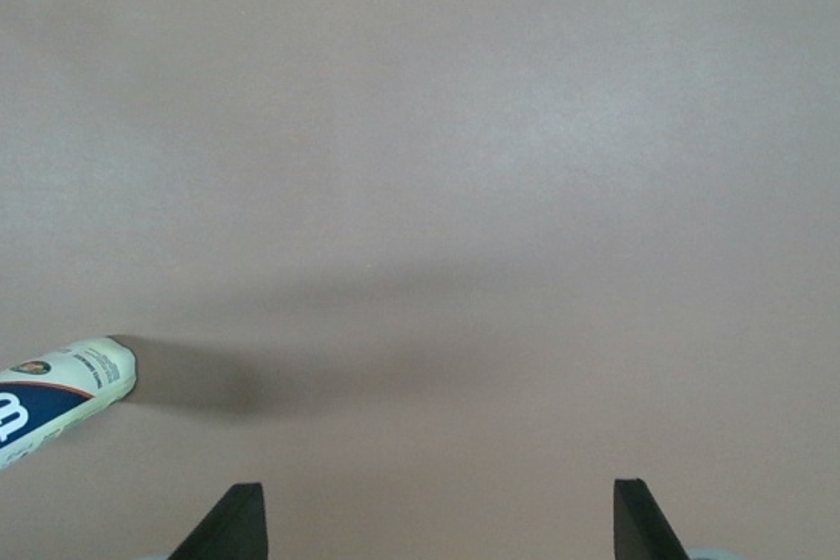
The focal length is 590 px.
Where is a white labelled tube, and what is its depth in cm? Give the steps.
Pixel: (55, 386)
Edge pixels: (29, 361), (68, 428)
Apparent size = √((68 - 29)² + (428 - 361)²) = 78 px
Physical size ≈ 6.8 cm
Depth = focal length × physical size / apparent size = 590 × 6.8 / 78 = 51.4 cm
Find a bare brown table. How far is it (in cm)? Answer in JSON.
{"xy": [568, 136], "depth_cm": 59.1}
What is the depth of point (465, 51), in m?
0.579
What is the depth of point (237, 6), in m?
0.574
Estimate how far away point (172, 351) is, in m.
0.628
